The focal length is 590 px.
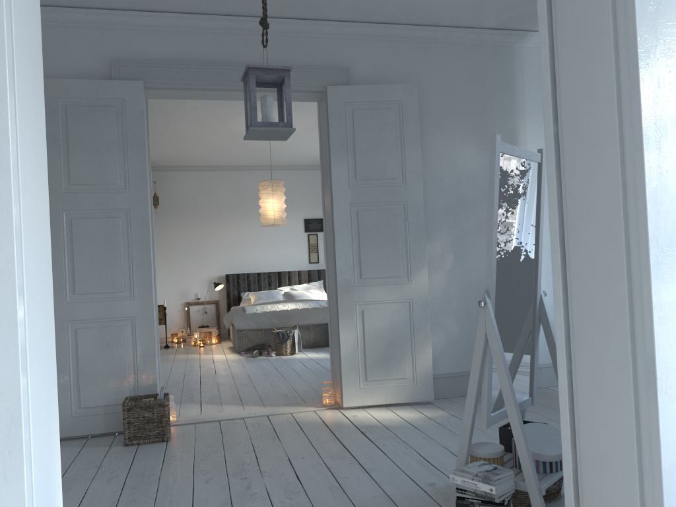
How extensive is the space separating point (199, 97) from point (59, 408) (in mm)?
2333

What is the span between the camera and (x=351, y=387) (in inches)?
166

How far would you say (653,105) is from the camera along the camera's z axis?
51.3 inches

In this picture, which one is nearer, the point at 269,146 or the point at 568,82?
the point at 568,82

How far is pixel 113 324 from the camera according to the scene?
3.86 m

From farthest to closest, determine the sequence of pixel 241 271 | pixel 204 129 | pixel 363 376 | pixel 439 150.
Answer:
1. pixel 241 271
2. pixel 204 129
3. pixel 439 150
4. pixel 363 376

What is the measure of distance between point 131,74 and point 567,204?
3.32m

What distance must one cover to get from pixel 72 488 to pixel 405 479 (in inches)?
64.0

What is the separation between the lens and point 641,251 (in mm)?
1323

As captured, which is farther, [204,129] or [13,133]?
[204,129]

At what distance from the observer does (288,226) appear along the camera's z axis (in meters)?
9.87

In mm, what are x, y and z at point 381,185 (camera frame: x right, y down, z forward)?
(320, -576, 4265)

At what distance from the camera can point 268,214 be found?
6892 mm

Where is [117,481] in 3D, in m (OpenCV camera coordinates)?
(-1.11, 1.09, 2.95)

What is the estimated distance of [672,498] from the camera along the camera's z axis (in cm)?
129

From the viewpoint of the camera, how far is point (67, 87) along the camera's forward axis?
3.83 meters

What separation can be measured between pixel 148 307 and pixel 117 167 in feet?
3.14

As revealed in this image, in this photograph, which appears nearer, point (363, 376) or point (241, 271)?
point (363, 376)

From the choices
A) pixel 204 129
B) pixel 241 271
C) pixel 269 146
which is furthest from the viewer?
pixel 241 271

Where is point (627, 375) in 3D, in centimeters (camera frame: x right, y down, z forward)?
(68, 26, 138)

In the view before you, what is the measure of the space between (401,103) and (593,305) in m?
3.08

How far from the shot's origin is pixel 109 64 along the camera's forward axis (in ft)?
13.0

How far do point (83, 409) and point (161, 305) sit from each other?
527 centimetres
